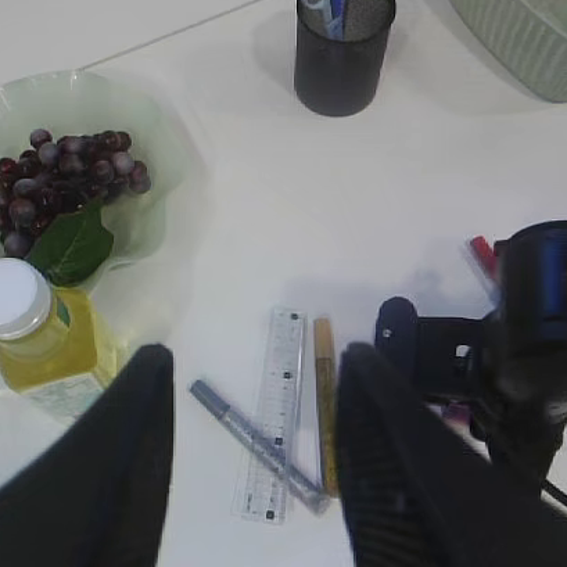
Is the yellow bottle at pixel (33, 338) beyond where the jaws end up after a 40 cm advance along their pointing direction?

Nope

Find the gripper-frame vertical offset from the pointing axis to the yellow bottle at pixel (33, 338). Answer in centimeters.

Down: 12.6 cm

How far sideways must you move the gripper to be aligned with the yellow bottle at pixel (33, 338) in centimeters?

Left: 11.8 cm

